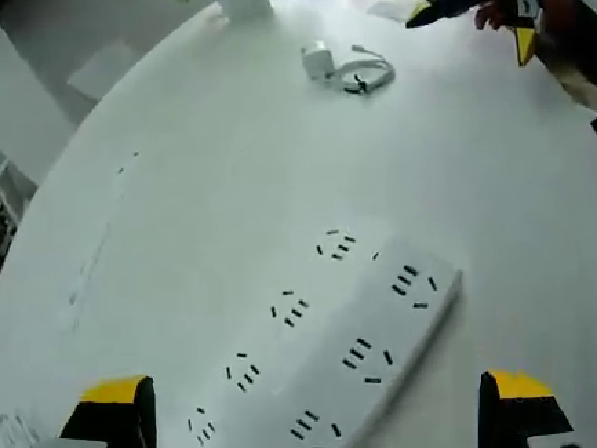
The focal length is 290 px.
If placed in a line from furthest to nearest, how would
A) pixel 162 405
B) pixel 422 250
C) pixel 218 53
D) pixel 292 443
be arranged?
1. pixel 218 53
2. pixel 162 405
3. pixel 422 250
4. pixel 292 443

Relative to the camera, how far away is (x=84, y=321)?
0.798 ft

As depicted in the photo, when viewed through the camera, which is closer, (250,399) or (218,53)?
(250,399)

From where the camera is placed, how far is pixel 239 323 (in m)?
0.189

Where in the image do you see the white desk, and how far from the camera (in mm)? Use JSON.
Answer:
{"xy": [203, 160], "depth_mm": 308}

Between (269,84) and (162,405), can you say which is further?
(269,84)

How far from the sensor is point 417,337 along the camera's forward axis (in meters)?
0.129

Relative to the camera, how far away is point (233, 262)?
21.8 cm

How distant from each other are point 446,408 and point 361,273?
9.2 centimetres

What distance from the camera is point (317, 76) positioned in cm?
32.8

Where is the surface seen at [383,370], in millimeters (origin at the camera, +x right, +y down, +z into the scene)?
(41, 71, 125)

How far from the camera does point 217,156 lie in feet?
0.989

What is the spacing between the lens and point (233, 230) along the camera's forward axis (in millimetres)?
236

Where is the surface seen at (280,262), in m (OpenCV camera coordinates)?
(-0.013, 0.027, 0.205)

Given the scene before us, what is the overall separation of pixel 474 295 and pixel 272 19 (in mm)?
704

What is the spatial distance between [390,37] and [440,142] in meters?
0.249

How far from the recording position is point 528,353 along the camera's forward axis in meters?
0.117

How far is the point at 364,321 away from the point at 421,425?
7.0cm
